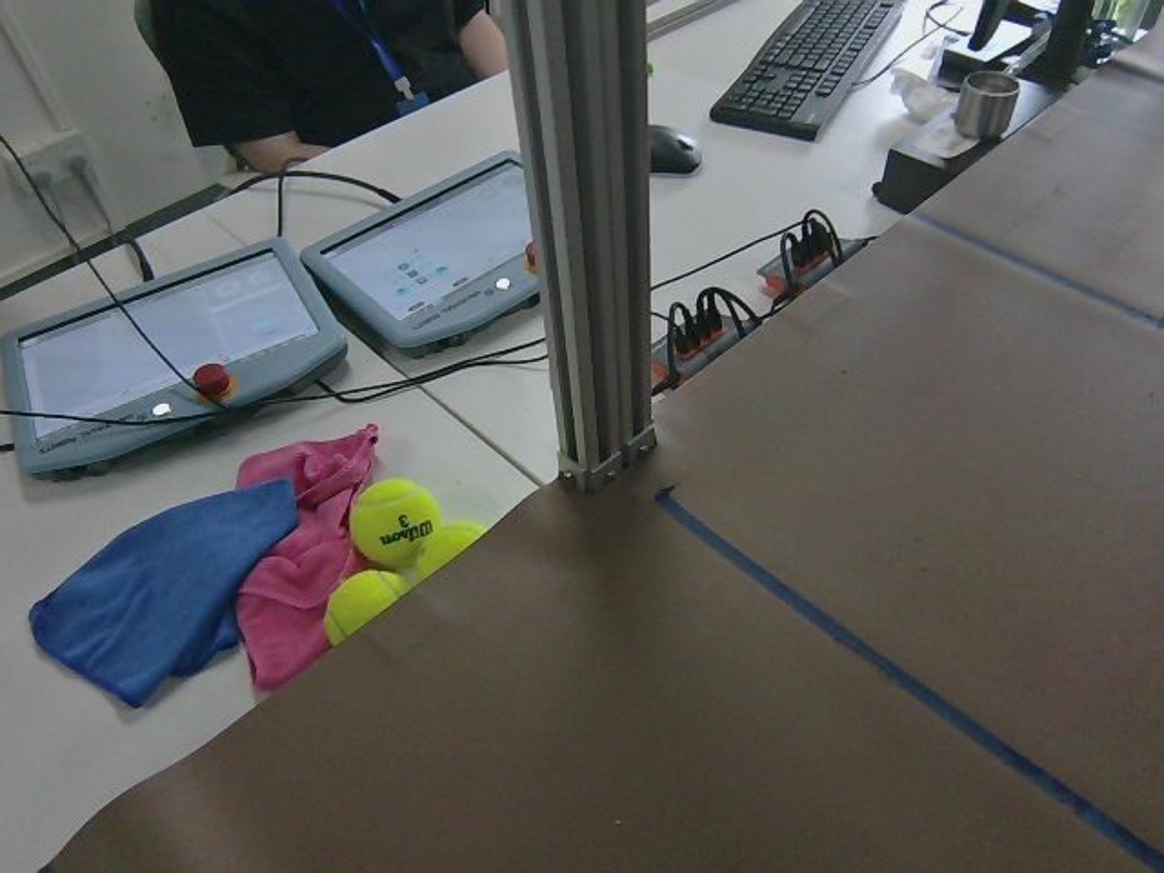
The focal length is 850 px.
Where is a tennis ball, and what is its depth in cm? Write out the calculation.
Position in the image: (393, 513)
Edges: (366, 555), (416, 486)
Size in pixels = √((416 − 366)² + (555 − 486)²) = 85 px
True size ≈ 6.0 cm
Depth = focal length × true size ÷ size in pixels = 850 × 6.0 ÷ 85 = 60.0 cm
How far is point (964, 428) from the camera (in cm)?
56.8
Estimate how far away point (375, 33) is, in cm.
119.3
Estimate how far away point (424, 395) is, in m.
0.741
